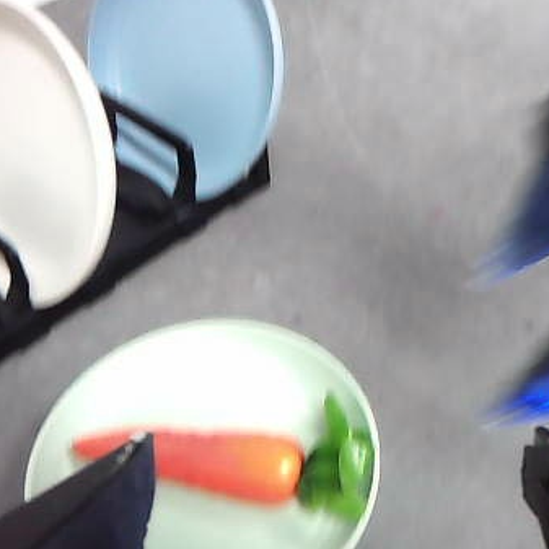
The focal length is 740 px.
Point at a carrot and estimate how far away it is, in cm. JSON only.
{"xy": [245, 466], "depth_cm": 41.7}
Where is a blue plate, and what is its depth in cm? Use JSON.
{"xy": [184, 36], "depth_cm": 58.2}
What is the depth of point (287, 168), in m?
0.635
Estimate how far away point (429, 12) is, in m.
0.808
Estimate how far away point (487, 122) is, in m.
0.678
